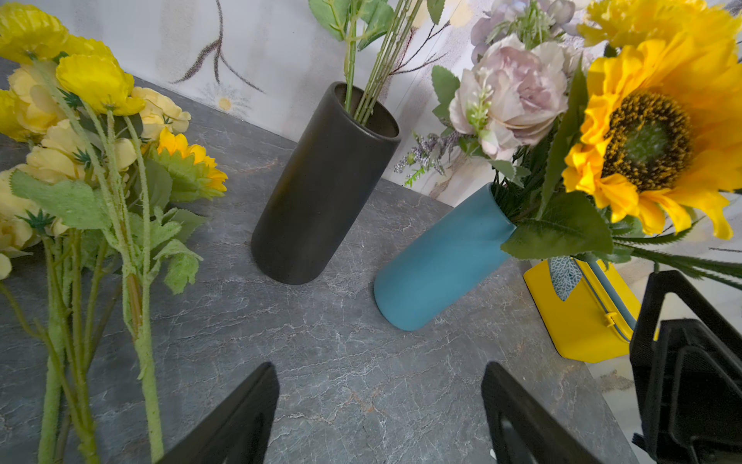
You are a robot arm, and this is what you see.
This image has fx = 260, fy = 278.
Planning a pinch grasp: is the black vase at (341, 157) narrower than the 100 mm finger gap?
Yep.
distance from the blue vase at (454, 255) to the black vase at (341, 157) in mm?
157 mm.
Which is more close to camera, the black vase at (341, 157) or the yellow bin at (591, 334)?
The black vase.
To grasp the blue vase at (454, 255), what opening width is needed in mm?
82 mm.
